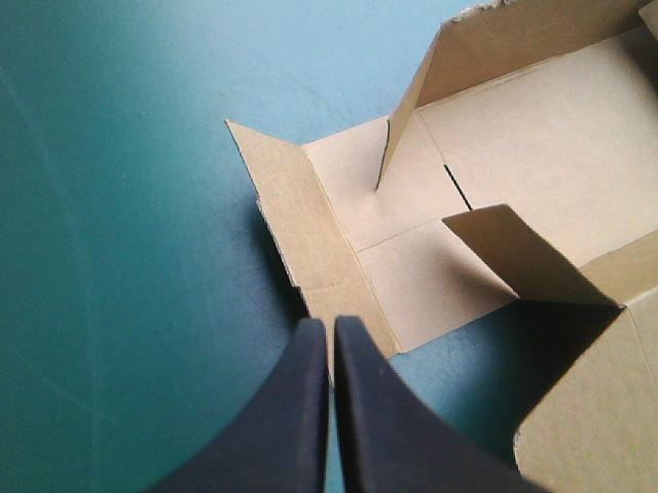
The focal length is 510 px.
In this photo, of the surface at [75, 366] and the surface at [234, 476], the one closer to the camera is the surface at [234, 476].
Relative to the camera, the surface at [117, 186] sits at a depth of 37.8 centimetres.
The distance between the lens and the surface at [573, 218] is 38.3 centimetres.
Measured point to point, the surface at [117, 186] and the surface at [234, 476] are 35.2 centimetres apart.
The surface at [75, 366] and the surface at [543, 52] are 40.5 centimetres apart.
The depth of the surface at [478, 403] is 35.1 centimetres.
